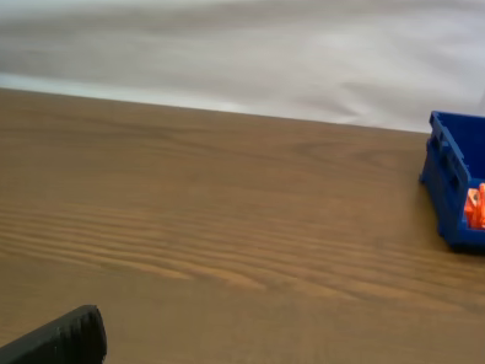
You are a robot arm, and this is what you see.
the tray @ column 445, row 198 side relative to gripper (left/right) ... Right.
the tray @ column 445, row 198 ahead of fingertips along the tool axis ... 0.29 m.
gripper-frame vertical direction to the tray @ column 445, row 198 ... Down.
